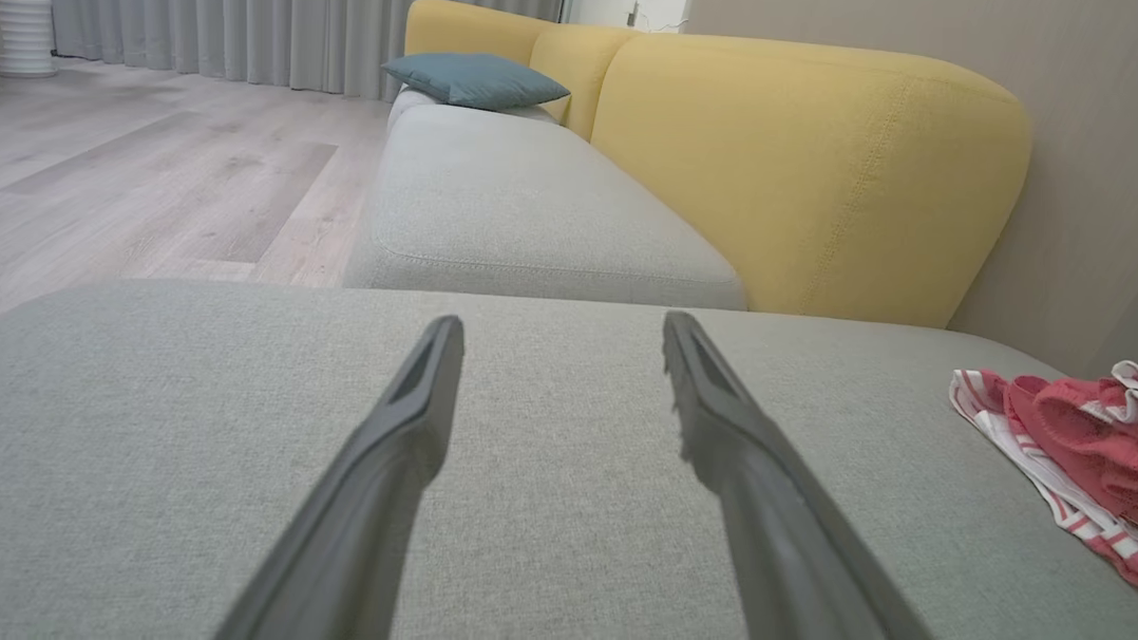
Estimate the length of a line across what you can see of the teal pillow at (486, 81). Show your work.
Physical span ≈ 61.5 cm
Edge pixels: (387, 72), (566, 89)
Apparent span = sqrt((566 - 387)^2 + (89 - 72)^2) = 180 px
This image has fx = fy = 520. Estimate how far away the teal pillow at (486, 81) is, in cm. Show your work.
Distance from the camera = focal length * physical span / apparent span = 520 * 61.5 / 180 = 177.7 cm
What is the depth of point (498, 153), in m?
1.03
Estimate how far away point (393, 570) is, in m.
0.07
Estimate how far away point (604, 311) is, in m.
0.50
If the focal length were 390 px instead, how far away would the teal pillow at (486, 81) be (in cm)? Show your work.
Distance from the camera = focal length * physical span / apparent span = 390 * 61.5 / 180 = 133.2 cm
